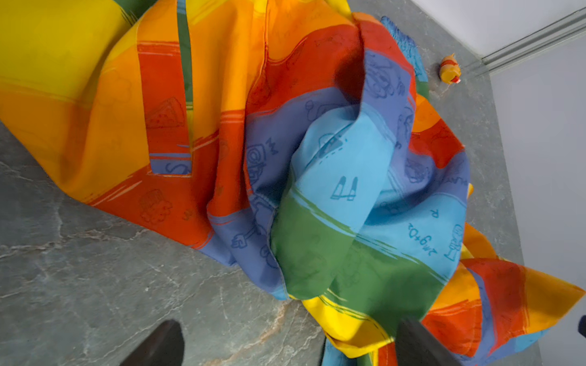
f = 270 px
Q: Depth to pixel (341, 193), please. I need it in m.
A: 0.144
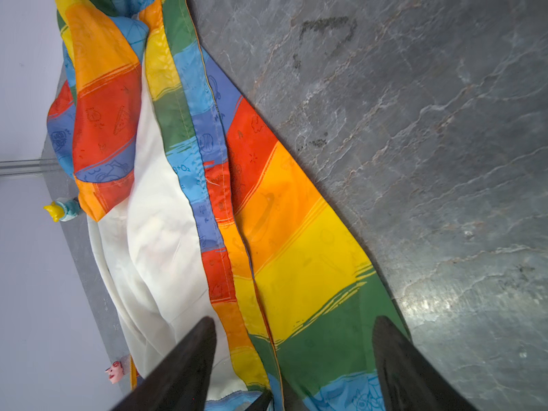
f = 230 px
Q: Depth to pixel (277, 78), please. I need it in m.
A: 0.178
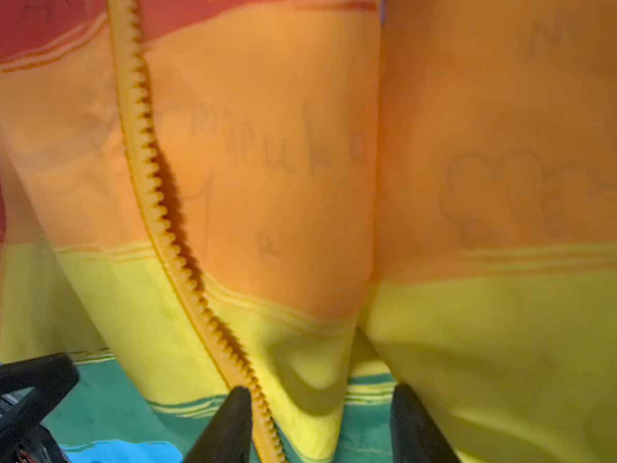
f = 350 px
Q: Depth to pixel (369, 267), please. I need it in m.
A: 0.088
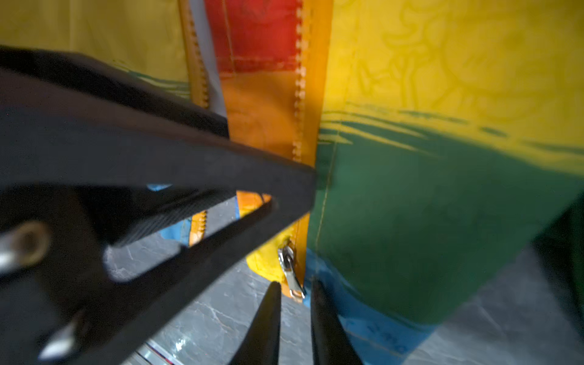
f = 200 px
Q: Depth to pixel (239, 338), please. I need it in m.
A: 0.151
